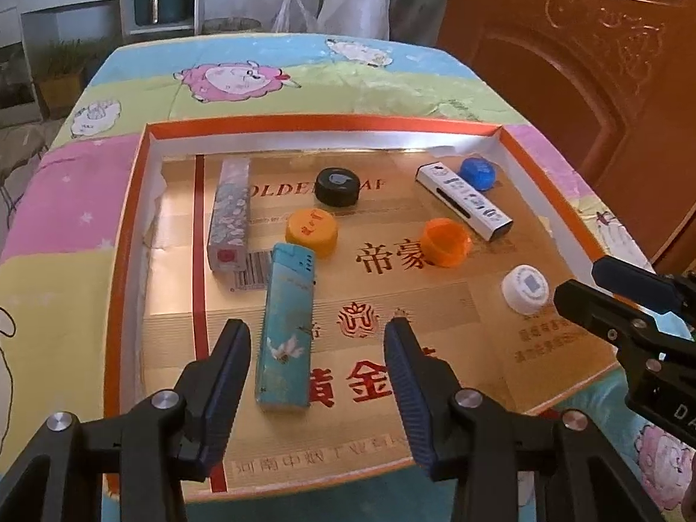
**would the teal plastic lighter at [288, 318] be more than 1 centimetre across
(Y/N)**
Y.

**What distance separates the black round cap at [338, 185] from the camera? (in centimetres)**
Around 24 centimetres.

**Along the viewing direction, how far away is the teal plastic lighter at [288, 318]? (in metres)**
I'd estimate 0.16 metres.

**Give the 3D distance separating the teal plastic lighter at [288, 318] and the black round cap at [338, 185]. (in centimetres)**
I'd say 10 centimetres.

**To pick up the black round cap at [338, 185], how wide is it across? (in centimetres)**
I'd estimate 3 centimetres.

